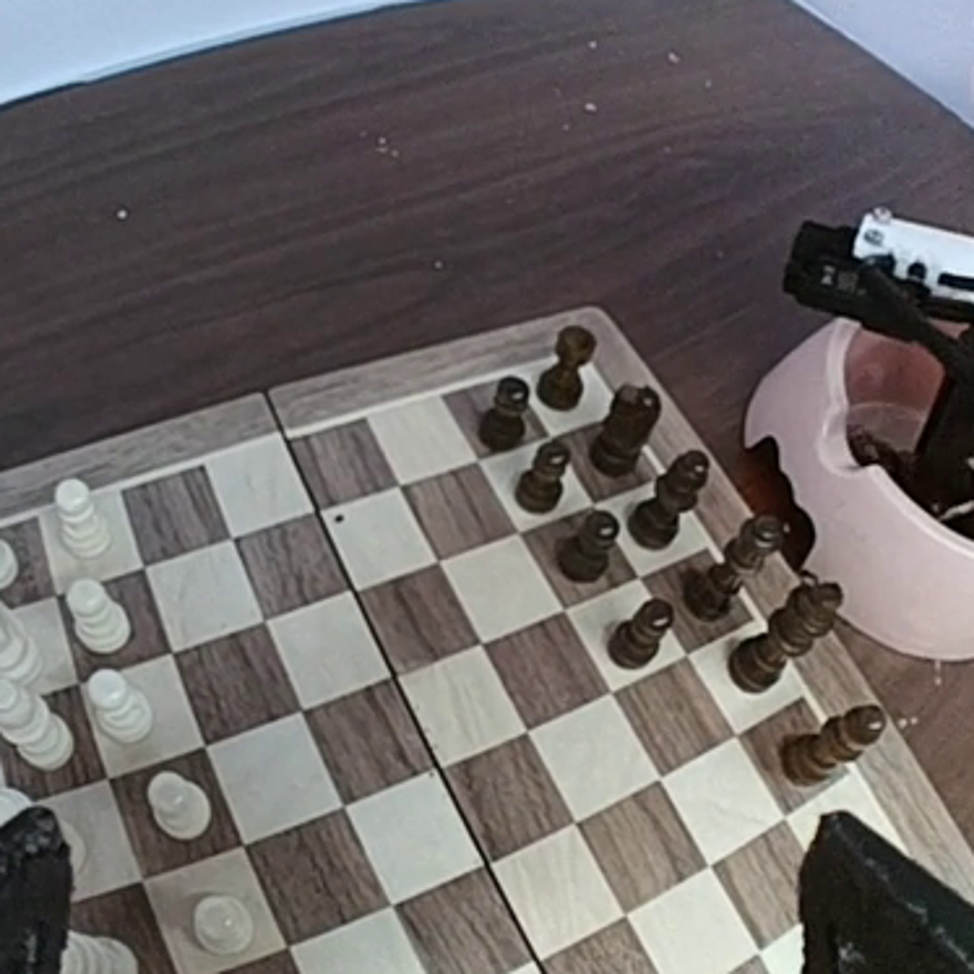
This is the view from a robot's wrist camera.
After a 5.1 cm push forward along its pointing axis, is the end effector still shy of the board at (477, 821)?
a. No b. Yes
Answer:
b.
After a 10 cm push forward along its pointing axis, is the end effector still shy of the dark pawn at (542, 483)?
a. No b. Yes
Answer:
b.
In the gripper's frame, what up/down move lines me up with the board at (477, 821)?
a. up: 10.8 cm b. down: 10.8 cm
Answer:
b.
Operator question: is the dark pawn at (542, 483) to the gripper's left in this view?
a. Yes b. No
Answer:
b.
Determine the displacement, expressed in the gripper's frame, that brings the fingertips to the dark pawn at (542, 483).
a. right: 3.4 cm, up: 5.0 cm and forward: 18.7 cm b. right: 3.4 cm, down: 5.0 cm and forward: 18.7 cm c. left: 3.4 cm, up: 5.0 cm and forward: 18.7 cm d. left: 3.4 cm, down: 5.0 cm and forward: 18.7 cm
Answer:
b.
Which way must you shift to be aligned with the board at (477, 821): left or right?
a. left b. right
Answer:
b.
